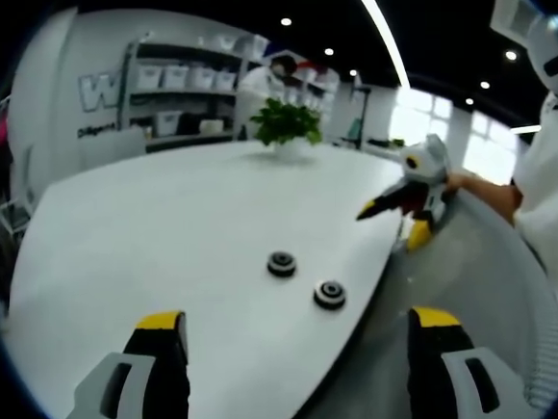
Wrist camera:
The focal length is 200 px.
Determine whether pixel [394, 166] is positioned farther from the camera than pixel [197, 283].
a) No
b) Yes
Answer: b
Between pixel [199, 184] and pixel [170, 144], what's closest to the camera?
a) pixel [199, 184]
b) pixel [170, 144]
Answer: a
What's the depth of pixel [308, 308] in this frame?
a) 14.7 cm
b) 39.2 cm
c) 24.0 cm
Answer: c
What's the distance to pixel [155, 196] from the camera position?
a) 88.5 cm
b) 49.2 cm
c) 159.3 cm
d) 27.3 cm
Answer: b
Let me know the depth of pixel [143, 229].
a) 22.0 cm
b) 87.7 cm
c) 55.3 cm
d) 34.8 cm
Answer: d
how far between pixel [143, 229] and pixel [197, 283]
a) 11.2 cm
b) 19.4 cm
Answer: b
